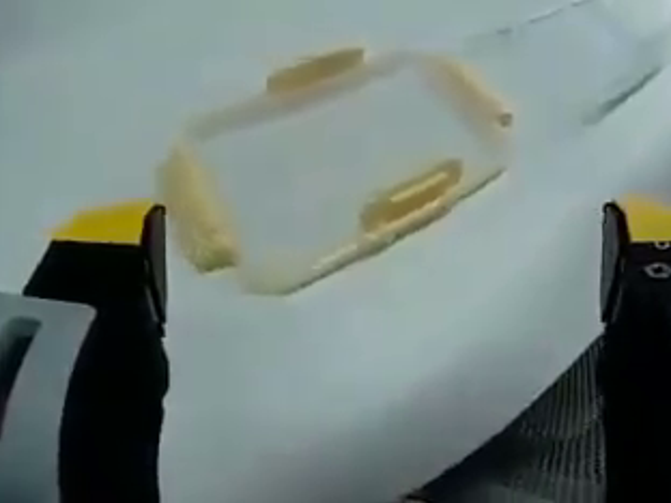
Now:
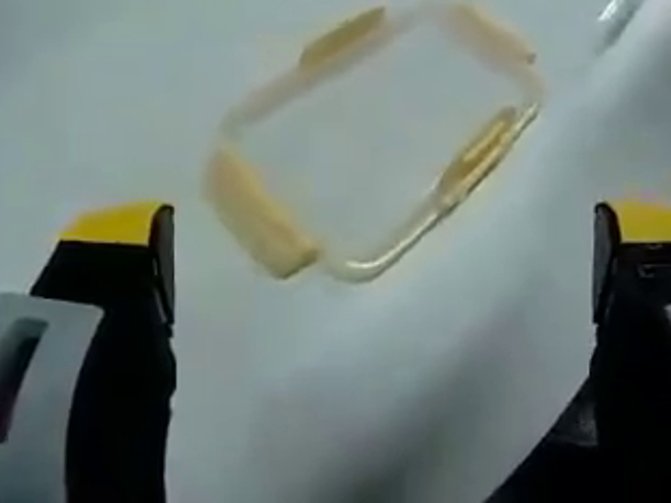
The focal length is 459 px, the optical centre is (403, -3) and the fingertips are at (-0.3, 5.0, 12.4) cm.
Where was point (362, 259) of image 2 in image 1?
[276, 273]
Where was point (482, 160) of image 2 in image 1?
[417, 207]
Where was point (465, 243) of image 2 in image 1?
[383, 283]
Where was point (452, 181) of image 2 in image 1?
[377, 220]
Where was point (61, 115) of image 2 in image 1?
[61, 96]
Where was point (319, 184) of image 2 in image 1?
[259, 199]
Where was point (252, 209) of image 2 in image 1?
[192, 208]
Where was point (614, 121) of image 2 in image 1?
[580, 195]
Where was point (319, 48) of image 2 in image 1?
[287, 77]
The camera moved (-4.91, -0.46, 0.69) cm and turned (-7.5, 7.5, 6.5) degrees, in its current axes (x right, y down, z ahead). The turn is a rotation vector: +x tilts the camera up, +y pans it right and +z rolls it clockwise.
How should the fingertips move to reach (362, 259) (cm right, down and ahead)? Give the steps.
Same point in image 1: (276, 273)
Lens distortion: too large to triangulate
Depth: about 17.5 cm
Right of the camera: about -1.8 cm
Down from the camera: about 11.3 cm
From the fingertips = (right, down, depth) - fingertips = (-1.8, 11.3, 17.5) - (-0.3, 5.0, 12.4) = (-1.5, 6.3, 5.1) cm
Between the fingers? no
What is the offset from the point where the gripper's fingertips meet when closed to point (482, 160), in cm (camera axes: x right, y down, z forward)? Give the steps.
Same point in image 1: (417, 207)
Lens distortion: large, but it mostly cancels out here
With the camera's turn undone = (417, 207) rotated by (7.5, -7.5, -6.5) degrees = (377, 139)
Shift in x = 377 - 482 = -105 px
Pixels from centre = 377 - 403 = -26 px
Depth = (focal length * move right - pixels from centre * move ahead) / shift = (459 * (-4.91) - (-26) * 0.69) / (-105) = (-2253.69 - (-17.94)) / (-105) = -2235.75 / (-105) = 21.3 cm
Right of the camera: about 3.9 cm
Down from the camera: about 8.0 cm
From the fingertips = (right, down, depth) - fingertips = (3.9, 8.0, 21.3) - (-0.3, 5.0, 12.4) = (4.2, 3.0, 8.9) cm
Between the fingers? no
